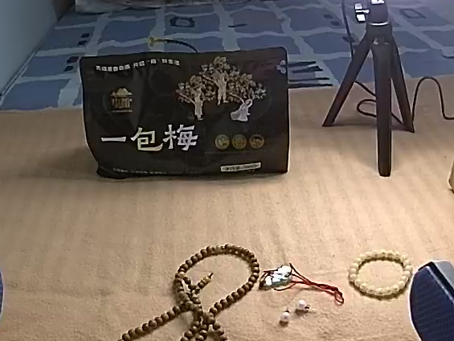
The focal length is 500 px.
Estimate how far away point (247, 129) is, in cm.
56.4
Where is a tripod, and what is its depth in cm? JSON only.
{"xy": [389, 75], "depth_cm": 56.4}
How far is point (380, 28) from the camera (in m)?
0.55
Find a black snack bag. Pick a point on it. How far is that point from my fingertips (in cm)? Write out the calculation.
Where the fingertips would meet: pixel (200, 249), depth ~ 13.1 cm
Black snack bag: pixel (179, 111), depth ~ 56.7 cm
Ahead = object depth - fingertip depth = 56.7 - 13.1 = 43.6 cm
Right of the fingertips ~ -2.5 cm
Down from the fingertips ~ -4.5 cm
Distance = sqrt(ahead**2 + right**2 + down**2) = sqrt(43.6**2 + (-2.5)**2 + (-4.5)**2) = 43.9 cm
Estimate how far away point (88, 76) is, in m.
0.56
